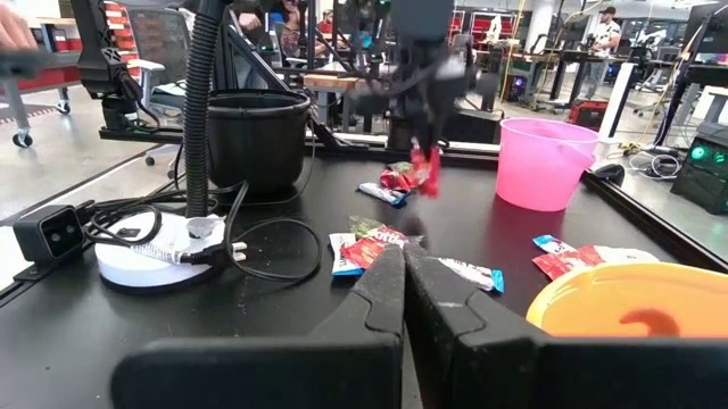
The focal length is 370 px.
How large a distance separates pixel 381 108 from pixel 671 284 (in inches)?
12.73

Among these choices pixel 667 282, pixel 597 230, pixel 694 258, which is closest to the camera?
pixel 667 282

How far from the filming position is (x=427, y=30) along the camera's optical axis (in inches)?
14.38

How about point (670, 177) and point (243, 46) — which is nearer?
point (243, 46)

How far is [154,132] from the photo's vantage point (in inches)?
33.49

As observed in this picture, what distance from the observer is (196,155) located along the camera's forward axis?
351mm

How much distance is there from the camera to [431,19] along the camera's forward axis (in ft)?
1.170

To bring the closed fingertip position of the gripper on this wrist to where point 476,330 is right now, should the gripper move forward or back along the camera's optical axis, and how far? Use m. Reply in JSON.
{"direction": "back", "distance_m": 0.049}

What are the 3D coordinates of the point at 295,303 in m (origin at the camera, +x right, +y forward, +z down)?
(-0.064, 0.345, 0.096)

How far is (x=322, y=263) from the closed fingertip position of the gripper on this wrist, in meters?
0.308

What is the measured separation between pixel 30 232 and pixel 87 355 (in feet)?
0.534

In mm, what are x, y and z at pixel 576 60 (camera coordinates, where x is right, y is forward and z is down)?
(2802, 4826, -1843)

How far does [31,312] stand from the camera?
313 millimetres

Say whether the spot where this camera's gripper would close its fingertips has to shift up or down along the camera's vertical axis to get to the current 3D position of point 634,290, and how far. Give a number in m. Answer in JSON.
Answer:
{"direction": "down", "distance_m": 0.028}

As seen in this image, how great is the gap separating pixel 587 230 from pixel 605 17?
550.3cm

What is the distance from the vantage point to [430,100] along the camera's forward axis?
439mm

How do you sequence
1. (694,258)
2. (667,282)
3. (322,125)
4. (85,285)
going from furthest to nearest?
(322,125) → (694,258) → (85,285) → (667,282)

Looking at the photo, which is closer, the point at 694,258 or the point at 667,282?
the point at 667,282

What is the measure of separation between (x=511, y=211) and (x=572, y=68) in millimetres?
5773

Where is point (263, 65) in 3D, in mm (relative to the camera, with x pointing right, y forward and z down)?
(-199, 736, -271)

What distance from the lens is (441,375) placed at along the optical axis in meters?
0.067

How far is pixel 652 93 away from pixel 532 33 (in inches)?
69.86

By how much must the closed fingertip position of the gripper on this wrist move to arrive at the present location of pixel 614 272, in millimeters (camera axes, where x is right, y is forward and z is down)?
(118, 78, 18)

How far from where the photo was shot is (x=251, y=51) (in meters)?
0.731

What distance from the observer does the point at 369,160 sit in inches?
29.18

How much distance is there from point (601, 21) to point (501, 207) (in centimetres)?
547.6
